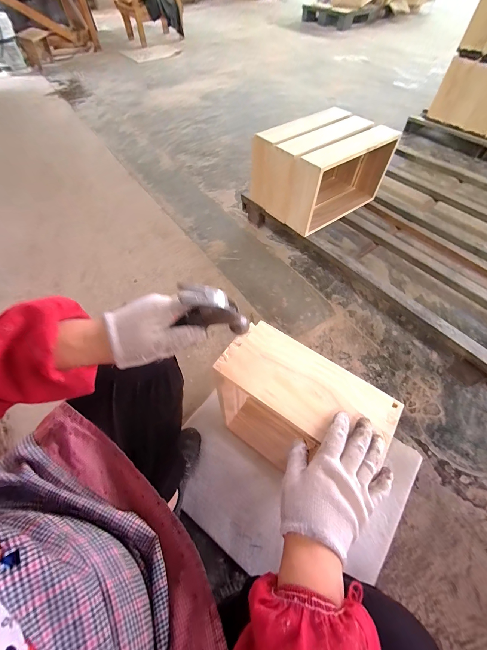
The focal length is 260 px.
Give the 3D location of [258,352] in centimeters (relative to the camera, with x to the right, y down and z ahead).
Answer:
(2.4, 4.4, 41.3)

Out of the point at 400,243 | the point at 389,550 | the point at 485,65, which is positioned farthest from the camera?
the point at 485,65

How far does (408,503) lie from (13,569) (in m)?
0.830

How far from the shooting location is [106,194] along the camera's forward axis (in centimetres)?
144.5

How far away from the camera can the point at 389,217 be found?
1138 mm

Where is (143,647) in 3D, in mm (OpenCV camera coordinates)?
(-96, 311, 250)

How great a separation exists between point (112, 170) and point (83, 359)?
171.2cm

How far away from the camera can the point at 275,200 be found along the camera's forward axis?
107.9cm

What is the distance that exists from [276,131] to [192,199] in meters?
0.560

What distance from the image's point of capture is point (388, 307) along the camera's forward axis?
1.000 metres

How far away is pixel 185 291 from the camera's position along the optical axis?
0.845 ft

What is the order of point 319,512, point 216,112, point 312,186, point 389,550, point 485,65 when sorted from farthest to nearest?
1. point 216,112
2. point 485,65
3. point 312,186
4. point 389,550
5. point 319,512

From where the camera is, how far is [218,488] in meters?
0.689

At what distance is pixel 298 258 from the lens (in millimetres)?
1152

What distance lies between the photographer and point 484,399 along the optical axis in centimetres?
80.5

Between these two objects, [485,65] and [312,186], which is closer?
[312,186]

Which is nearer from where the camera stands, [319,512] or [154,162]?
[319,512]

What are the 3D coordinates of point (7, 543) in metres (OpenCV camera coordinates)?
(-0.197, 0.182, 0.217)

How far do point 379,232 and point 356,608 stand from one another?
1.192 m

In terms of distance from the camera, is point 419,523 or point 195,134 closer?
point 419,523

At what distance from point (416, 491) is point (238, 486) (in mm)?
481

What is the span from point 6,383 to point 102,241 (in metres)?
1.237

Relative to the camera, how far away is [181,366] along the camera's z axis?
883 mm
